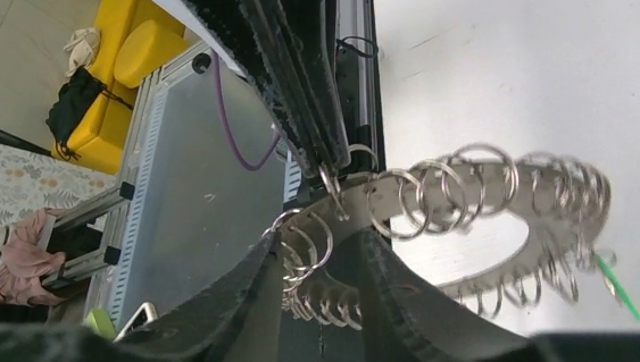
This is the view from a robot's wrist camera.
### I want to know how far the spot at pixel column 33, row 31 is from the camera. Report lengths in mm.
approximately 2636 millimetres

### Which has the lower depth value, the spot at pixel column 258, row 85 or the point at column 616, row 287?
the spot at pixel column 258, row 85

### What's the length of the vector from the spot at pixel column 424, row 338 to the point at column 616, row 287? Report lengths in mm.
approximately 344 millimetres

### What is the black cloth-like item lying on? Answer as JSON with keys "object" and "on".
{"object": "black cloth-like item", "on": "yellow seat"}

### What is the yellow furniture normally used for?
Sitting on

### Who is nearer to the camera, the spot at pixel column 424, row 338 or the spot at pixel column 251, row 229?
the spot at pixel column 424, row 338

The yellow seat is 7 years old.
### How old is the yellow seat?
7 years

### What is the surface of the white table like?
It is mostly plain and smooth, with a few faint scuff marks.

